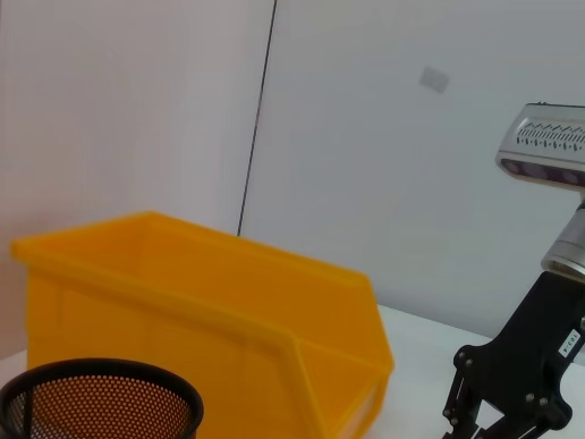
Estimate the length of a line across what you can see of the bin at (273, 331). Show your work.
True size ≈ 23.6 cm
Opposite edges: (28, 304), (379, 409)
Size in pixels = √((379 − 28)² + (409 − 304)²) = 366 px
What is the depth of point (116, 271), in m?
0.509
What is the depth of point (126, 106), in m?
0.576
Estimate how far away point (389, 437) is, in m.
0.525
